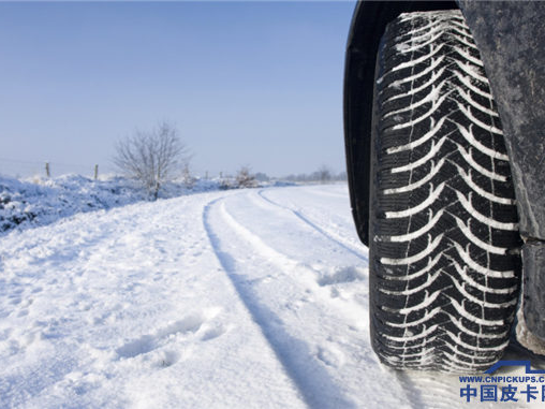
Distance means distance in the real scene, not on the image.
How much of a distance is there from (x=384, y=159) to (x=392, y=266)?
0.29 meters

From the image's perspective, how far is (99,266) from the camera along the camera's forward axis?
2513 millimetres

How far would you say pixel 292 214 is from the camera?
220 inches

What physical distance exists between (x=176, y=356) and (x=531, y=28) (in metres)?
1.34

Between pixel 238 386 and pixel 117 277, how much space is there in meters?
1.53

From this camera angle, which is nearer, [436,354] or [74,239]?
[436,354]

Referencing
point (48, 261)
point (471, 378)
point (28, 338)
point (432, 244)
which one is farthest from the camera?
point (48, 261)

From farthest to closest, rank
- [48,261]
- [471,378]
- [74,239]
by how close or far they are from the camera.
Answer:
[74,239] > [48,261] > [471,378]

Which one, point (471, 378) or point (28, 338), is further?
point (28, 338)

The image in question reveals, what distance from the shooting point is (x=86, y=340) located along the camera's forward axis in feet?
4.31

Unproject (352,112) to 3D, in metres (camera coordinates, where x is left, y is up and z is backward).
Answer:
(-0.34, 0.40, -1.43)

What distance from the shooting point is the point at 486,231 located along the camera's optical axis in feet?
2.79

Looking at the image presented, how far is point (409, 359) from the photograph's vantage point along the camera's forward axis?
99 cm

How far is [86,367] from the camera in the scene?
3.68 ft

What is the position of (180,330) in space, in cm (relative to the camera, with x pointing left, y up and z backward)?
(41, -55, -143)

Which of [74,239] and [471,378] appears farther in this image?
[74,239]

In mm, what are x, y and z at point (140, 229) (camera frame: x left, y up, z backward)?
(1743, -324, -4247)

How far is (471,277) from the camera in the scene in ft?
2.87

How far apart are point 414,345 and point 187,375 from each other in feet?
2.29

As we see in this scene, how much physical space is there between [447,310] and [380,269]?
0.20 metres

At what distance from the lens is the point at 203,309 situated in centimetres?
158

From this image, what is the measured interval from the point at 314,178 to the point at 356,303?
73.5 m

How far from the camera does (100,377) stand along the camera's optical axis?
106cm
